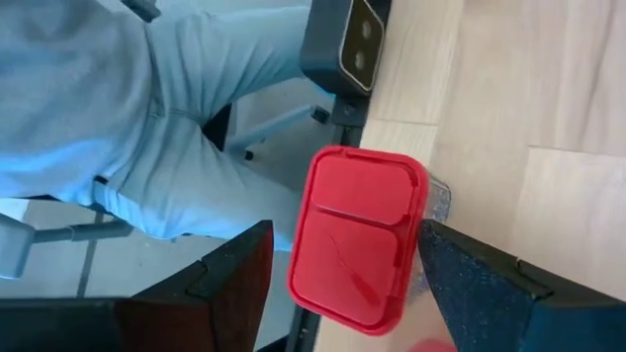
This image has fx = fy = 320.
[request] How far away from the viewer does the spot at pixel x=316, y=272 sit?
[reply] Approx. 12.0 centimetres.
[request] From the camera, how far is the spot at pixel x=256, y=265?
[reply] Approx. 8.4 centimetres.
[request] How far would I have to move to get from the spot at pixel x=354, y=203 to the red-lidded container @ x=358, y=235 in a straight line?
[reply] Approx. 1.2 centimetres.
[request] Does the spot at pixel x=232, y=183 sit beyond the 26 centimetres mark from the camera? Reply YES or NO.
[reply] YES.
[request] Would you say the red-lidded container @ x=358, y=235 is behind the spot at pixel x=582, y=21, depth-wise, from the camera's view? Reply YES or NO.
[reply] NO.
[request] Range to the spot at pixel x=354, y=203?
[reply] Approx. 11.7 centimetres.
